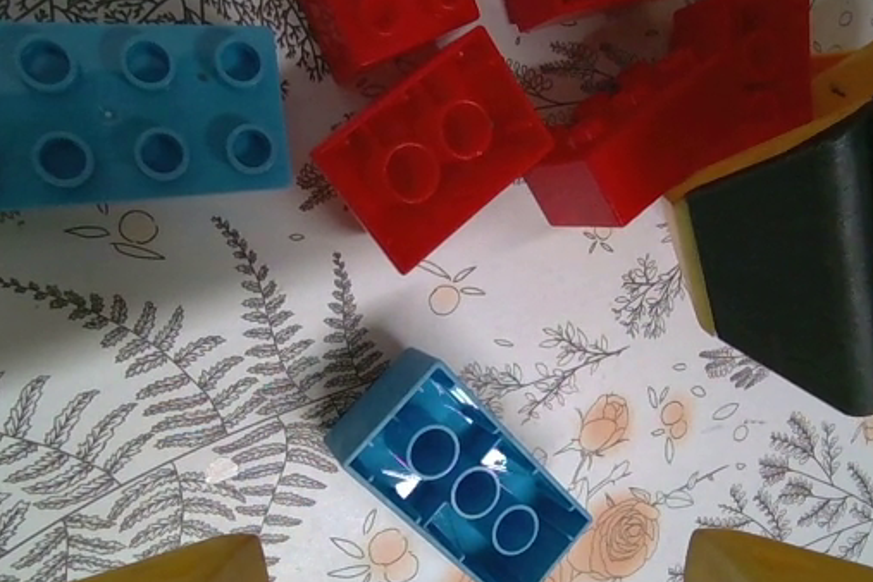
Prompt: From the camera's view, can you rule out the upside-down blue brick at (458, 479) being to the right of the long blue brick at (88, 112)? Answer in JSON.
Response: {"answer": "no"}

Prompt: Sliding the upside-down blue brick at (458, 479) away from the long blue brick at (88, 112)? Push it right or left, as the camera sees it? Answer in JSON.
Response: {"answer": "right"}

